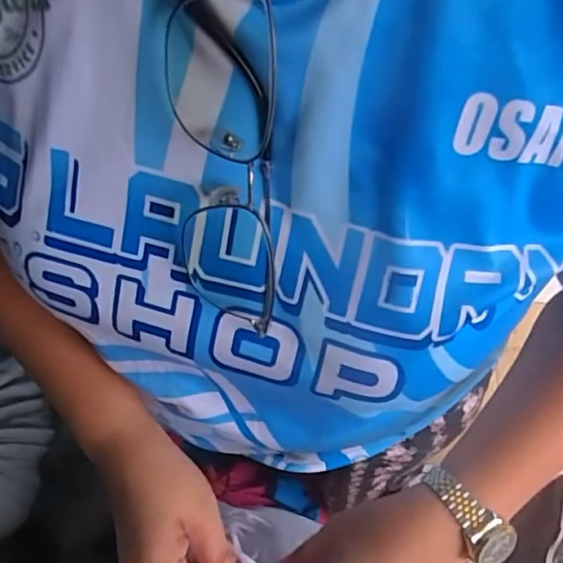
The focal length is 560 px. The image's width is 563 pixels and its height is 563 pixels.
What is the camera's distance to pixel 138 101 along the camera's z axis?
22.4 cm

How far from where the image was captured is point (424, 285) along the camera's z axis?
9.06 inches

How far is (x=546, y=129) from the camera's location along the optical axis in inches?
8.12

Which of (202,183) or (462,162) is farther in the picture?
(202,183)

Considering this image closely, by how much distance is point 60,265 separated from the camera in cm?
26.2

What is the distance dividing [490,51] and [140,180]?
141 mm

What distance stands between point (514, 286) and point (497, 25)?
100 millimetres

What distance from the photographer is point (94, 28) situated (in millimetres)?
213

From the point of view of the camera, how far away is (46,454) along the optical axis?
2.226 ft

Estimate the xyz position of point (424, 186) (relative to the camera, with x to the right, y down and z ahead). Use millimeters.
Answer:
(54, -35, 213)

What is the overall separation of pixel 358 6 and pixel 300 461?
35.6cm

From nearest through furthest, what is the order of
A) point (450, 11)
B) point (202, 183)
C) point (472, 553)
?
point (450, 11), point (202, 183), point (472, 553)

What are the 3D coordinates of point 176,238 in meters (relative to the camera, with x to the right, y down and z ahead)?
(-0.046, -0.019, 0.247)

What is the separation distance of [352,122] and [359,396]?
0.402ft

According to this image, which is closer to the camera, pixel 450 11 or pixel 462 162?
pixel 450 11

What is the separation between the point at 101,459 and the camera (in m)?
0.34

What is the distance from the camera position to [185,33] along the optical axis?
0.20 m

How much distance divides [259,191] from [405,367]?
0.10 metres

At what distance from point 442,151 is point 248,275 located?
0.311ft

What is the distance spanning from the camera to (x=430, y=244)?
0.22 metres

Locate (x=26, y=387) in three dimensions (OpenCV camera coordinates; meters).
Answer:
(-0.338, 0.141, 0.728)

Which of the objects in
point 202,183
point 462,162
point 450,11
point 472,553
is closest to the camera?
point 450,11
